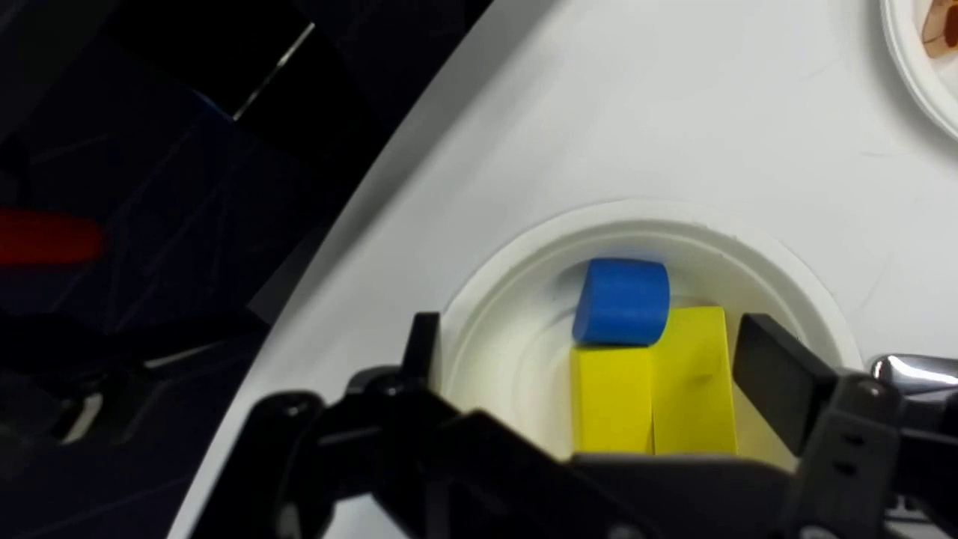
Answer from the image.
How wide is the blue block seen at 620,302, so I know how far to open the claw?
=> About 3 cm across.
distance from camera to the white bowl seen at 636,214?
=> The depth is 18 cm.
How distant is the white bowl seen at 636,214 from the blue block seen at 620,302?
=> The distance is about 4 cm.
